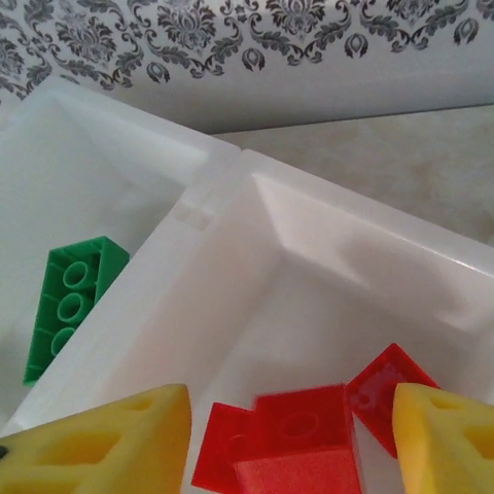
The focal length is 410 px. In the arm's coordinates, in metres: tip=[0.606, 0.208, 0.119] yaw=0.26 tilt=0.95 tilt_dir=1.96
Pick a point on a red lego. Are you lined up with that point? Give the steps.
Red lego: at (371, 390)
Going straight down, the gripper lands at: (333, 433)
Error right in the picture ≈ 0.018 m
Error up in the picture ≈ 0.014 m
Picture right, in the arm's axes = (cos(yaw), sin(yaw)) = (cos(0.26), sin(0.26)) = (0.966, 0.257)
Picture up, in the arm's axes = (-sin(yaw), cos(yaw)) = (-0.257, 0.966)
Move = error right × picture right + error up × picture up = 0.018 × (0.966, 0.257) + 0.014 × (-0.257, 0.966) = (0.014, 0.018) m
Target = tip + move = (0.606, 0.208) + (0.014, 0.018) = (0.620, 0.226) m
Length of the move = √(0.014² + 0.018²) = 0.023 m
Lined up (within 0.02 m)? 0.023 ≥ 0.02, so no
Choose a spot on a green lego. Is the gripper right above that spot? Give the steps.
Green lego: at (80, 272)
Going straight down, the gripper lands at: (333, 433)
Error right in the picture ≈ -0.109 m
Error up in the picture ≈ 0.067 m
Picture right, in the arm's axes = (cos(yaw), sin(yaw)) = (cos(0.26), sin(0.26)) = (0.966, 0.257)
Picture up, in the arm's axes = (-sin(yaw), cos(yaw)) = (-0.257, 0.966)
Move = error right × picture right + error up × picture up = -0.109 × (0.966, 0.257) + 0.067 × (-0.257, 0.966) = (-0.123, 0.037) m
Target = tip + move = (0.606, 0.208) + (-0.123, 0.037) = (0.483, 0.245) m
Length of the move = √((-0.123)² + 0.037²) = 0.128 m
Lined up (within 0.02 m)? 0.128 ≥ 0.02, so no
